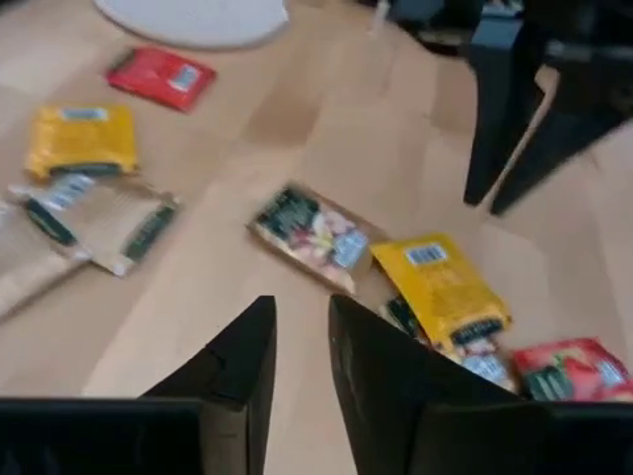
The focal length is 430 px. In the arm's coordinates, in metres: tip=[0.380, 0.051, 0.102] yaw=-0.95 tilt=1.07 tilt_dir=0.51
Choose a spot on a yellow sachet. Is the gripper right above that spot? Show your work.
Yellow sachet: at (83, 133)
Spot straight below the gripper: (241, 441)
Offset right in the picture ≈ -0.115 m
Offset up in the picture ≈ 0.183 m
Picture right, in the arm's axes = (cos(yaw), sin(yaw)) = (cos(-0.95), sin(-0.95)) = (0.582, -0.813)
Picture up, in the arm's axes = (-sin(yaw), cos(yaw)) = (0.813, 0.582)
Move = offset right × picture right + offset up × picture up = -0.115 × (0.582, -0.813) + 0.183 × (0.813, 0.582) = (0.082, 0.200) m
New position = tip + move = (0.380, 0.051) + (0.082, 0.200) = (0.462, 0.251) m
Distance to move = √(0.082² + 0.200²) = 0.216 m
Lined up (within 0.02 m)? 0.216 ≥ 0.02, so no
